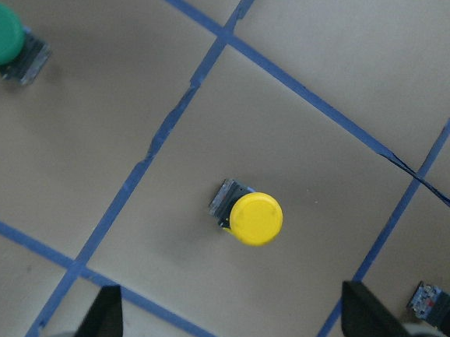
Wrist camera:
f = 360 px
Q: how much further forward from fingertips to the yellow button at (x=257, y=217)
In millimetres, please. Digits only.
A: 101
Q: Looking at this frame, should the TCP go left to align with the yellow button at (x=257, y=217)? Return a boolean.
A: False
